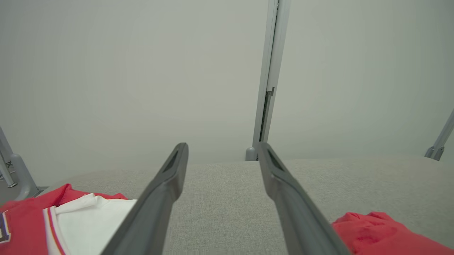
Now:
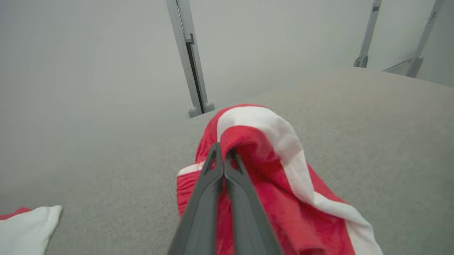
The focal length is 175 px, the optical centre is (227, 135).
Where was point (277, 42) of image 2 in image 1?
[349, 112]
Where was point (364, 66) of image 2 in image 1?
[438, 157]
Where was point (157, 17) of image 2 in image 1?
[251, 69]
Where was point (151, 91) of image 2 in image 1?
[222, 124]
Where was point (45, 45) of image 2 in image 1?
[163, 69]
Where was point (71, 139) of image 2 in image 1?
[147, 142]
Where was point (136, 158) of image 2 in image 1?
[212, 184]
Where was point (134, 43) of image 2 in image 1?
[226, 84]
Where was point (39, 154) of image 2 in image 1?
[118, 145]
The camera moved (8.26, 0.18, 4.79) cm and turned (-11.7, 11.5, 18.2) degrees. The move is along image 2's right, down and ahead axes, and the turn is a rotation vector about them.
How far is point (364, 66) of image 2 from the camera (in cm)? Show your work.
Match in image 1: (438, 157)
Lens distortion: too large to triangulate
Depth by eye ~ 104.2 cm
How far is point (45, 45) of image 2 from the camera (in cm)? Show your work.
Match in image 1: (163, 69)
Lens distortion: too large to triangulate
Depth by eye ~ 44.1 cm
